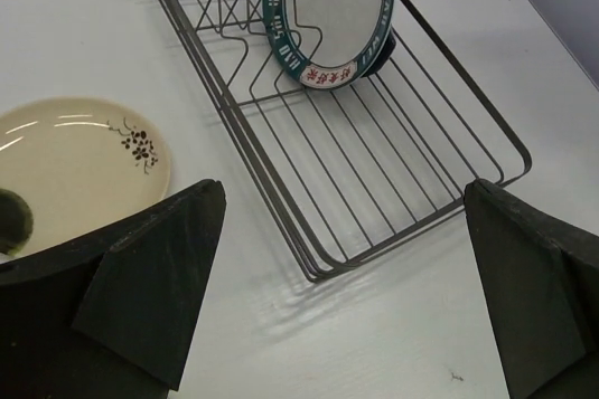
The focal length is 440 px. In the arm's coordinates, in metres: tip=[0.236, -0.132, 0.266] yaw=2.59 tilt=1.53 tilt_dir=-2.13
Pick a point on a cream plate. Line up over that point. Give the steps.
Cream plate: pixel (85, 161)
Going straight down, the gripper lands at: (236, 341)
Gap right in the picture ~ -0.152 m
Gap up in the picture ~ 0.131 m
Picture right, in the arm's axes = (cos(yaw), sin(yaw)) = (cos(2.59), sin(2.59)) = (-0.852, 0.524)
Picture up, in the arm's axes = (-sin(yaw), cos(yaw)) = (-0.524, -0.852)
Move = gap right * picture right + gap up * picture up = -0.152 * (-0.852, 0.524) + 0.131 * (-0.524, -0.852) = (0.061, -0.191) m
Goal = tip + move = (0.236, -0.132) + (0.061, -0.191) = (0.297, -0.323) m
Distance to move = sqrt(0.061**2 + (-0.191)**2) = 0.201 m
Lined up before the move (within 0.02 m)? 0.201 >= 0.02, so no
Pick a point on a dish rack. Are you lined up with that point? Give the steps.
Dish rack: pixel (359, 167)
Going straight down, the gripper lands at: (236, 341)
Gap right in the picture ~ 0.103 m
Gap up in the picture ~ 0.187 m
Picture right, in the arm's axes = (cos(yaw), sin(yaw)) = (cos(2.59), sin(2.59)) = (-0.852, 0.524)
Picture up, in the arm's axes = (-sin(yaw), cos(yaw)) = (-0.524, -0.852)
Move = gap right * picture right + gap up * picture up = 0.103 * (-0.852, 0.524) + 0.187 * (-0.524, -0.852) = (-0.186, -0.105) m
Goal = tip + move = (0.236, -0.132) + (-0.186, -0.105) = (0.050, -0.237) m
Distance to move = sqrt((-0.186)**2 + (-0.105)**2) = 0.214 m
Lined up (within 0.02 m)? 0.214 >= 0.02, so no
